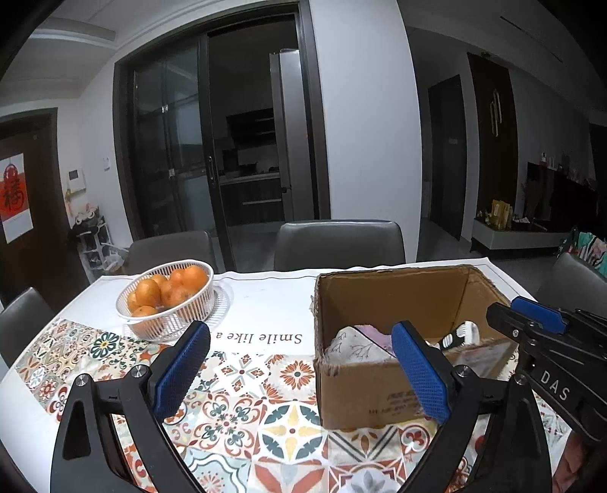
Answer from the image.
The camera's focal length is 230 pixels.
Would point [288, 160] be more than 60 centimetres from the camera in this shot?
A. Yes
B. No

A

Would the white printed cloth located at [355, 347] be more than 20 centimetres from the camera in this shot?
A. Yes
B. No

A

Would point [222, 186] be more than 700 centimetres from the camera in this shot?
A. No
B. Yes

A

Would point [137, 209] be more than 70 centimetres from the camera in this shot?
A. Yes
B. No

A

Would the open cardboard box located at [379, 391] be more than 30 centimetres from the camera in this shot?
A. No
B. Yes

A

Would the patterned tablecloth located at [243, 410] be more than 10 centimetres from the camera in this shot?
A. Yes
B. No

A

